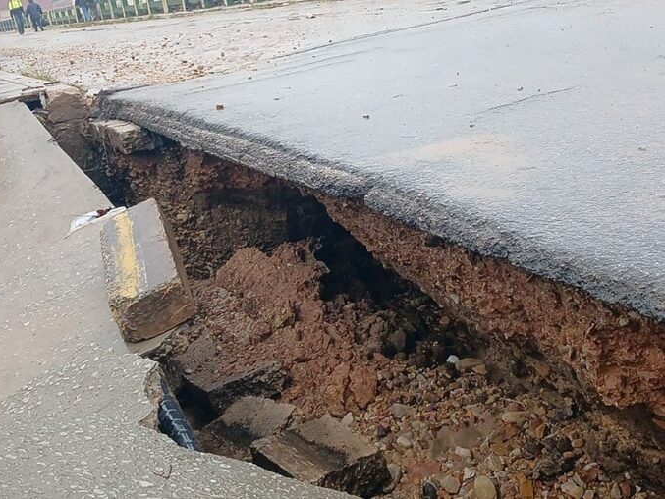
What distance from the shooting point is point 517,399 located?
7.87ft

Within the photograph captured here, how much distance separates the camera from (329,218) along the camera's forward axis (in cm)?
366

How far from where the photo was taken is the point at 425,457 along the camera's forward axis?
2257mm

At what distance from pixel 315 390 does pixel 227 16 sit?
551 inches

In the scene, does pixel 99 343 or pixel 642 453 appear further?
pixel 99 343

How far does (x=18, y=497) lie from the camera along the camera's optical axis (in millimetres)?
1547

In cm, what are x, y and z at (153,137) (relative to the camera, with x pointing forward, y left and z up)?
(395, 97, 61)

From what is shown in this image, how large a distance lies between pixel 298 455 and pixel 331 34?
19.4 ft

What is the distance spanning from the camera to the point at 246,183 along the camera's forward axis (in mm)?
3513

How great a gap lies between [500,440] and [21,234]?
7.82 feet

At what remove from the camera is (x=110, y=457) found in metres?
1.70

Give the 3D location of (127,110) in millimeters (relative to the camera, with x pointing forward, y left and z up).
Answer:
(4182, 1182, 801)

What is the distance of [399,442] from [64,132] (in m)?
3.48

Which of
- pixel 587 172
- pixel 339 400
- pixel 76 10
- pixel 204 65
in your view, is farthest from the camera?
pixel 76 10

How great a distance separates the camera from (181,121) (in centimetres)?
364

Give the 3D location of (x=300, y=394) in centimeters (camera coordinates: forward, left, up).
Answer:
(259, 12, -52)

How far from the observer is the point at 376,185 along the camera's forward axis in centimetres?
230

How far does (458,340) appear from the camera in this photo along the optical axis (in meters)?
2.81

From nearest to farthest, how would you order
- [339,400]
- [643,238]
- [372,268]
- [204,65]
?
[643,238], [339,400], [372,268], [204,65]

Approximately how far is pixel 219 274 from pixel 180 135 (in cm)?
73

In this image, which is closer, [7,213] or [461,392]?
[461,392]

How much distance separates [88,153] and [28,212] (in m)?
1.33

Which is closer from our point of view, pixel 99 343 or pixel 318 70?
pixel 99 343
